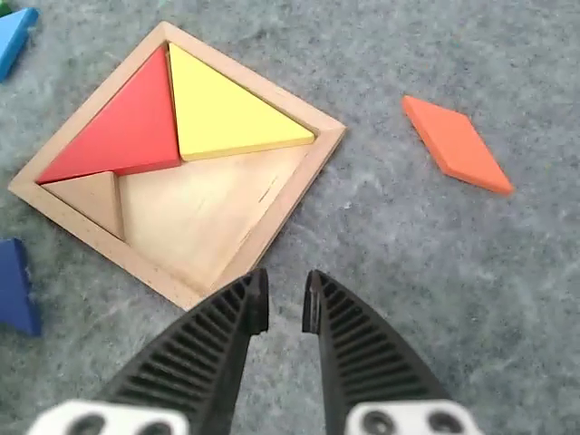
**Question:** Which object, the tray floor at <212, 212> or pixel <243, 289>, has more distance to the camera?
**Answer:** the tray floor at <212, 212>

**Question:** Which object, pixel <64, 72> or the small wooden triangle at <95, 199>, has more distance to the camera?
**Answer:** pixel <64, 72>

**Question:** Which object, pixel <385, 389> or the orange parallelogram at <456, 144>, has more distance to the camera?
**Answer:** the orange parallelogram at <456, 144>

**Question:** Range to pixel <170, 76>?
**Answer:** ~8.9 inches

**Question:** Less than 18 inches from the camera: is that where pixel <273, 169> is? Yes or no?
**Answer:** yes

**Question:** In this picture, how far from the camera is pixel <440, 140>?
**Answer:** ~8.7 inches

